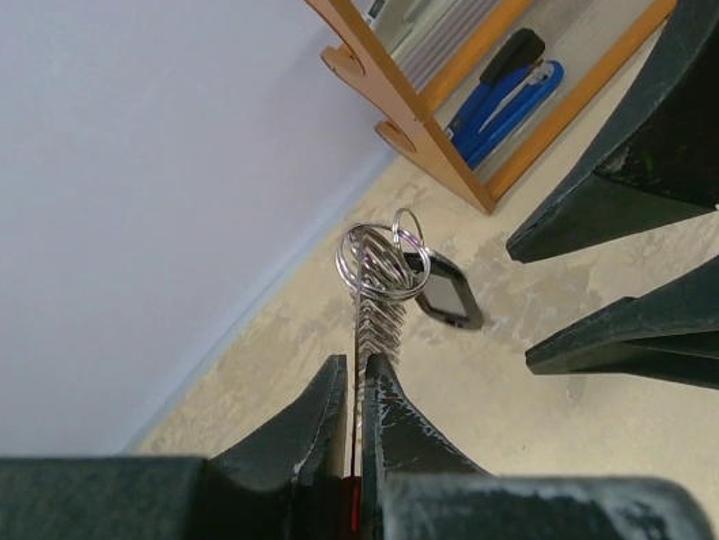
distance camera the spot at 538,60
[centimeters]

51.1

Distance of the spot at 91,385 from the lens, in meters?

0.631

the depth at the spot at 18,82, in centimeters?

44.0

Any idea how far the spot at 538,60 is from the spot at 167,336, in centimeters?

51.4

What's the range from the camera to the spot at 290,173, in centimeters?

60.5

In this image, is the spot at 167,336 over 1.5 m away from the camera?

No

